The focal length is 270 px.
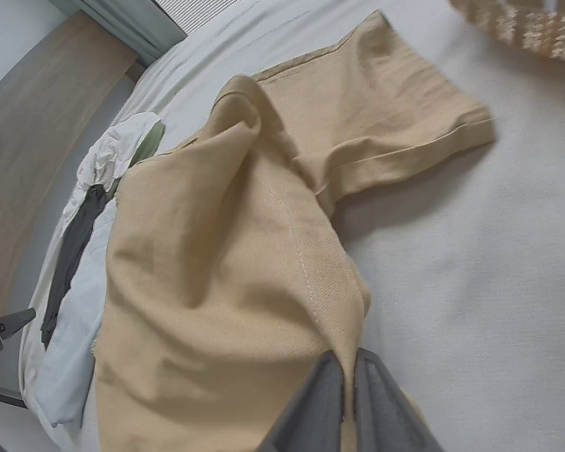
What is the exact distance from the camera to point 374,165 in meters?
0.16

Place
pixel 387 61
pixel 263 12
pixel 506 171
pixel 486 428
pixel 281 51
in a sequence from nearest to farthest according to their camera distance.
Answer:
pixel 486 428, pixel 506 171, pixel 387 61, pixel 281 51, pixel 263 12

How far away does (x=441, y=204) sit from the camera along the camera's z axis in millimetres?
145

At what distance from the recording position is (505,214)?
4.60 inches

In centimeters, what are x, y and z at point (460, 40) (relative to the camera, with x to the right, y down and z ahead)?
(15.3, -16.9, 18.1)

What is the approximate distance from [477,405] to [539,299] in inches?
2.32

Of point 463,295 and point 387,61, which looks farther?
point 387,61

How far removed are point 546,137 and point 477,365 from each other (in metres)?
0.14

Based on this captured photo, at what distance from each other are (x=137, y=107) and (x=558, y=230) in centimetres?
102.2

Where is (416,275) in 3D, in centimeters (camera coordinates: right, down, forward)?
(7.3, 2.9, 14.0)

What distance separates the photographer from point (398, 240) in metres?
0.16

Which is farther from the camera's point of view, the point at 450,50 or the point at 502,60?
the point at 450,50

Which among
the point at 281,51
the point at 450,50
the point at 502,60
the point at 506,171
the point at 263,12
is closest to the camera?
the point at 506,171

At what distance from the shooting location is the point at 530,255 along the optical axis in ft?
0.33

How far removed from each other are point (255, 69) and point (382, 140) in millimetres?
323

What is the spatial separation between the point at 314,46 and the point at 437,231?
0.31 metres

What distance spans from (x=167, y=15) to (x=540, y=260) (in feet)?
5.14

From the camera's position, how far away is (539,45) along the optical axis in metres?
0.10

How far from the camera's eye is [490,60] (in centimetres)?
15.3

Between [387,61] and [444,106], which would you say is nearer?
[444,106]

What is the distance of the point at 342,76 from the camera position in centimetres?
24.4

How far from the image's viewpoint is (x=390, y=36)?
22.8 cm

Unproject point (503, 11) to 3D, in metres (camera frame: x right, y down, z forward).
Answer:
(0.128, -0.133, 0.103)
